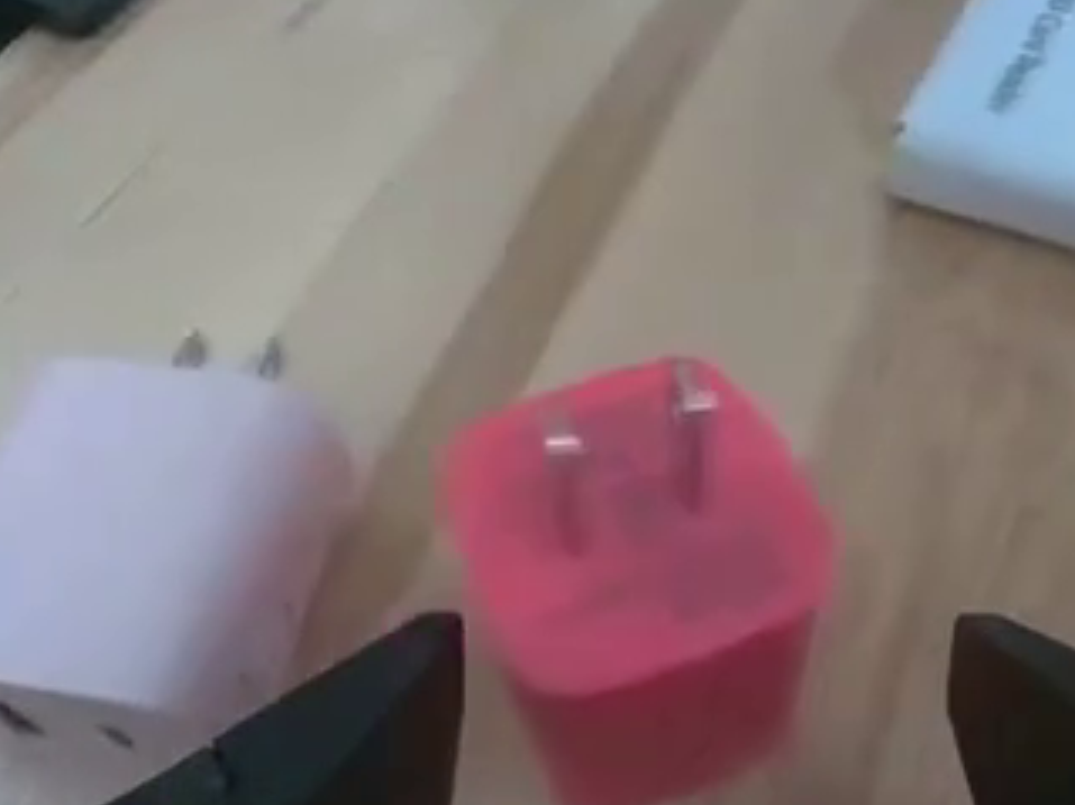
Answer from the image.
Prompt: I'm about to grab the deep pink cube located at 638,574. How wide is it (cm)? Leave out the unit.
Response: 3.5

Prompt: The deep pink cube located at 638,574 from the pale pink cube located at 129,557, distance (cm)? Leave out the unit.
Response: 5.8

